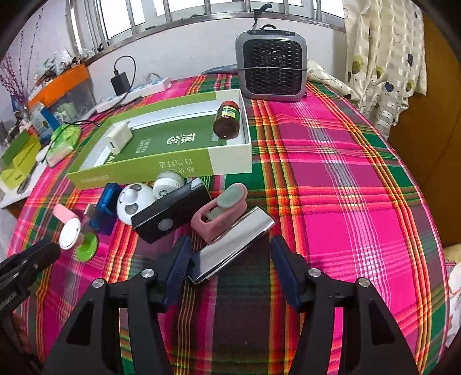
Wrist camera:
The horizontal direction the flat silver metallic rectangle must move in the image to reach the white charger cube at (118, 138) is left.
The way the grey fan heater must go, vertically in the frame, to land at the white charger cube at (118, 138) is down.
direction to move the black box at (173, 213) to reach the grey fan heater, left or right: right
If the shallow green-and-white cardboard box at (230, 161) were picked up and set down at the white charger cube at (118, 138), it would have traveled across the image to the left.
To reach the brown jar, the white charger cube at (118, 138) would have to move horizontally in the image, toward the right.
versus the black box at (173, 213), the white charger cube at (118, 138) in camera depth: farther
